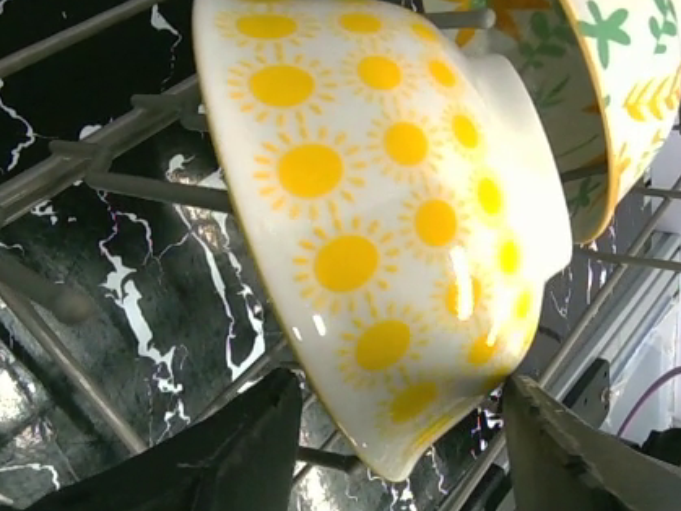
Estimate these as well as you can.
Checking: how far is the point at [151, 269] from my camera right now? Answer in a sentence.

From where the picture was taken, the point at [151, 269] is about 23.6cm away.

In this picture, how far from the camera is the yellow-sun bowl at [379, 218]? Answer in a sentence.

Seen from the camera, the yellow-sun bowl at [379, 218] lies at a depth of 10.4cm.

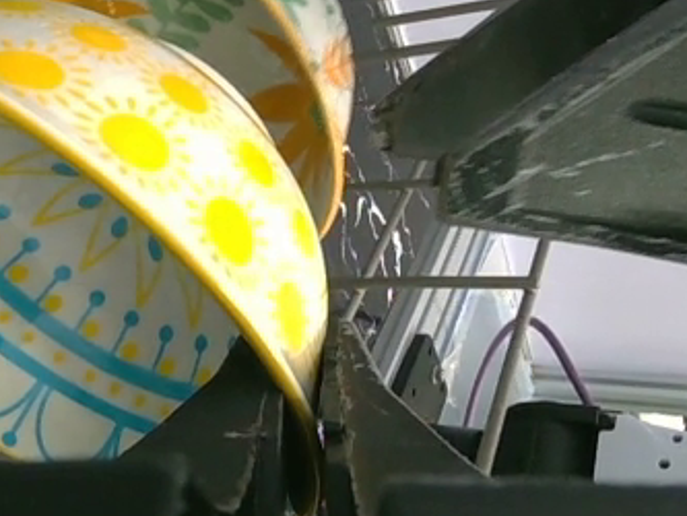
Checking: how far is the yellow-sun bowl at [11, 219] from my camera right now? Answer in a sentence.

From where the picture was taken, the yellow-sun bowl at [11, 219] is about 17.1cm away.

In this picture, how far from the camera is the point at [599, 159]? Answer in a sentence.

Seen from the camera, the point at [599, 159] lies at a depth of 13.7cm.

